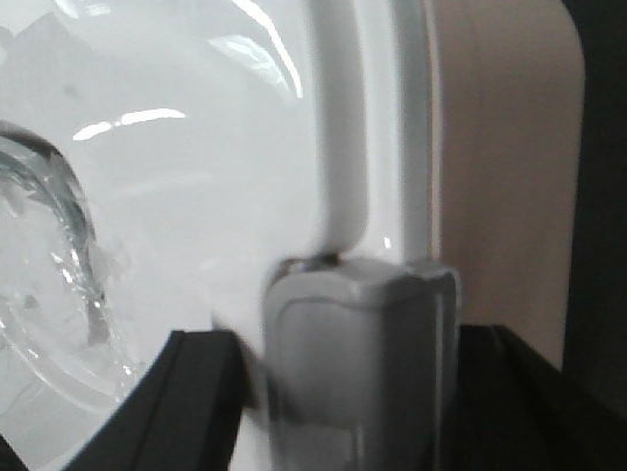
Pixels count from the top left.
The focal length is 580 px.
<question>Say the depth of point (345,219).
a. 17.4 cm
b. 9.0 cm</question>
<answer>b</answer>
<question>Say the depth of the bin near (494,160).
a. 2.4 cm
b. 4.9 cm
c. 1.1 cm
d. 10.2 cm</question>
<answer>d</answer>
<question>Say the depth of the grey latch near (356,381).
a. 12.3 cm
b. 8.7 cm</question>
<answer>b</answer>
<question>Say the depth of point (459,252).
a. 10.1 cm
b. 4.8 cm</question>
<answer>a</answer>
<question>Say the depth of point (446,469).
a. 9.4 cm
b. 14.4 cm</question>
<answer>a</answer>
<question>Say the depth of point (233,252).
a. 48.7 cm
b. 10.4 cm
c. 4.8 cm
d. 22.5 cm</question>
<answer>b</answer>
